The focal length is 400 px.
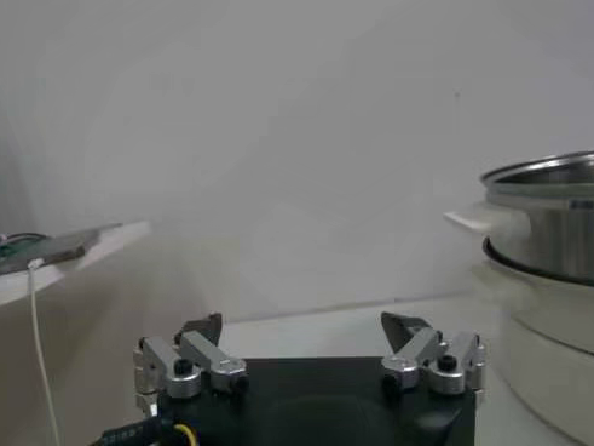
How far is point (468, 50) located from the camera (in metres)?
0.623

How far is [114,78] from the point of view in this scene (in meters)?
0.658

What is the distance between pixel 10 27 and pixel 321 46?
52.6 cm

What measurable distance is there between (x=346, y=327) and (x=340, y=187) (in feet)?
0.747

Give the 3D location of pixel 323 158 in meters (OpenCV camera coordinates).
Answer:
(0.043, -0.106, 0.665)

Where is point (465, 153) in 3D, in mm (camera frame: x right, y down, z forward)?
(268, -111, 651)

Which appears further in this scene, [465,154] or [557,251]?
[465,154]

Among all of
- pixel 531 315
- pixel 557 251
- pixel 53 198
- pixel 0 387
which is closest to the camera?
pixel 557 251

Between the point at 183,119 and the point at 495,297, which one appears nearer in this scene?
the point at 495,297

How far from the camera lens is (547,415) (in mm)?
347

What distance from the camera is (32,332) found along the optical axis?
738mm

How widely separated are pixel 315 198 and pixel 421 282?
0.234 metres

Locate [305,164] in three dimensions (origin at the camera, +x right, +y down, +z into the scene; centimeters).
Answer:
(1.3, -9.7, 66.8)

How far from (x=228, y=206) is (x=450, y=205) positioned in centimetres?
37.2

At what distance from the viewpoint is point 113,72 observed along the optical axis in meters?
0.657

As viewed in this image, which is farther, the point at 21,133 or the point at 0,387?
the point at 0,387

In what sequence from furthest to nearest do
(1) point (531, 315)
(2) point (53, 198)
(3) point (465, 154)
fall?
(2) point (53, 198), (3) point (465, 154), (1) point (531, 315)

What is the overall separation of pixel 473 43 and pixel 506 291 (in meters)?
0.448

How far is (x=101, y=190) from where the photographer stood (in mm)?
695

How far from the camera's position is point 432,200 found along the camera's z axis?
2.190 ft

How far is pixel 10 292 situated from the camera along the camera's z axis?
0.311m

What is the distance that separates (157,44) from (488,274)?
59.4 cm

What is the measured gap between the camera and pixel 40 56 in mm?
658
